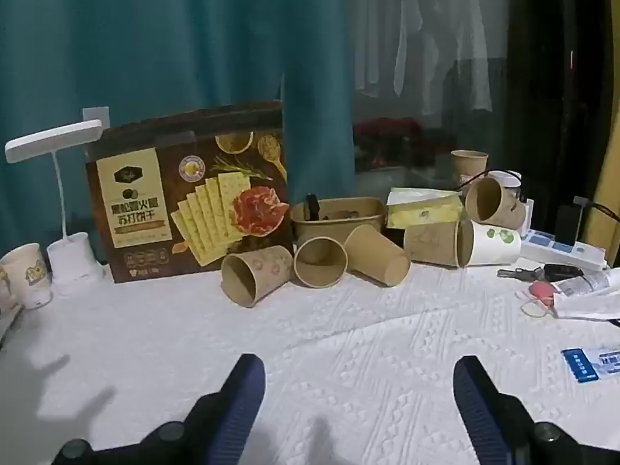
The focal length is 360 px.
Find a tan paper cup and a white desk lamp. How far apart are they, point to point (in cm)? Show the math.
Tan paper cup: at (320, 260), depth ≈ 51.9 cm
White desk lamp: at (74, 266), depth ≈ 50.5 cm
Difference across the image ≈ 46.3 cm
Depth difference = 51.9 - 50.5 = 1.4 cm
Straight-line distance = sqrt(difference across the image^2 + depth difference^2) = sqrt(46.3^2 + 1.4^2) = 46.3 cm
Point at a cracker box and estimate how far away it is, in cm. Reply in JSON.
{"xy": [191, 189], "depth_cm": 49.4}
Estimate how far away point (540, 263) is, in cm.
53.0
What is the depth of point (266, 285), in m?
0.458
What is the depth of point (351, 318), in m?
0.439
